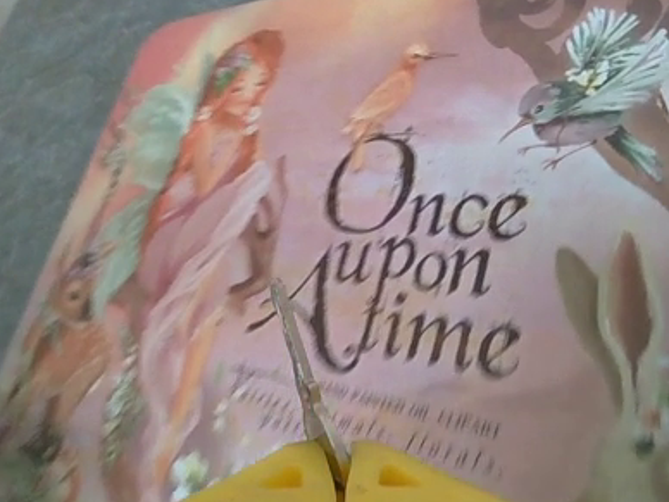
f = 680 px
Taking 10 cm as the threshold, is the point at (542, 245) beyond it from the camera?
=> Yep
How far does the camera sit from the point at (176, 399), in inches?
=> Approximately 7.1 in.
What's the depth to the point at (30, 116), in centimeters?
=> Its depth is about 51.9 cm.
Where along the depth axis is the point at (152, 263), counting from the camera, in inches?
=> The depth is 8.2 in.
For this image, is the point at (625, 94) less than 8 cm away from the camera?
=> Nope
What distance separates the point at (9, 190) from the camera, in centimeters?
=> Roughly 49.0 cm.
